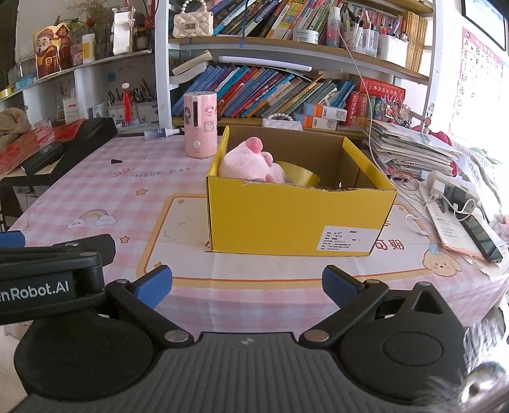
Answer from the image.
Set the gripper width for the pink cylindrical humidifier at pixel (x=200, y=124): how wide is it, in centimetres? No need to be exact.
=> 8
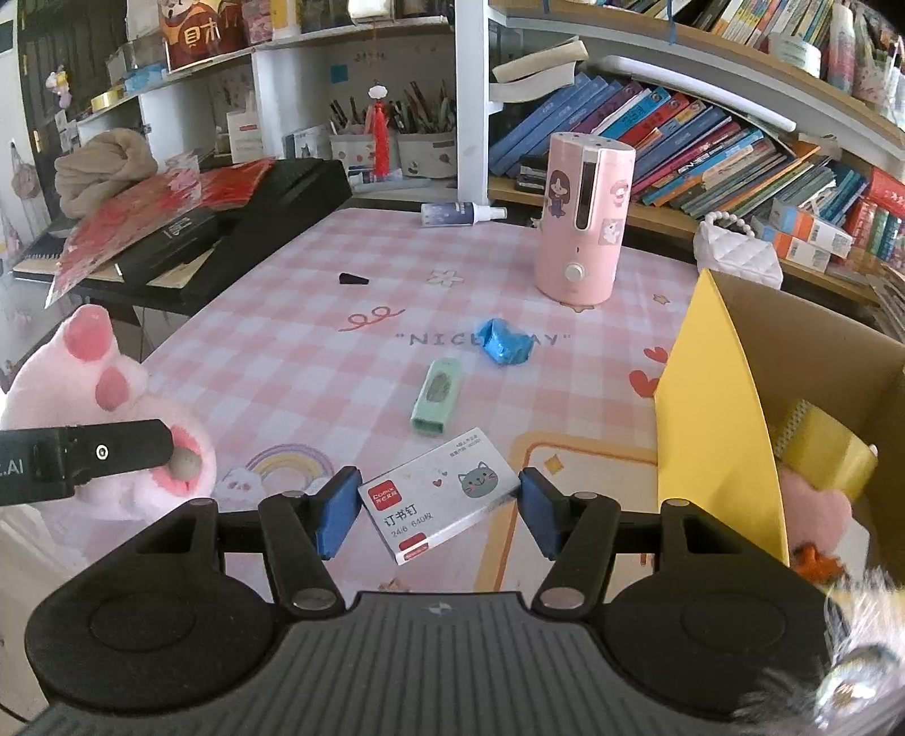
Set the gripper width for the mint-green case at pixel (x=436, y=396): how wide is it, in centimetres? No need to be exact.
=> 3
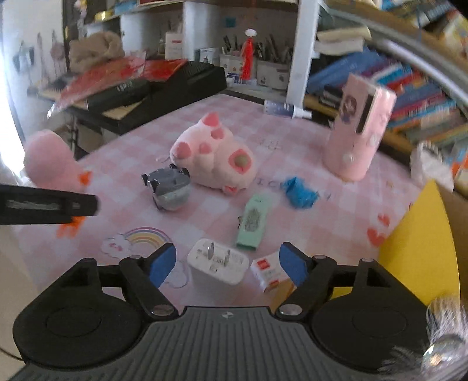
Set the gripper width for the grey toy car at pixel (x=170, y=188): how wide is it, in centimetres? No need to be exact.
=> 4
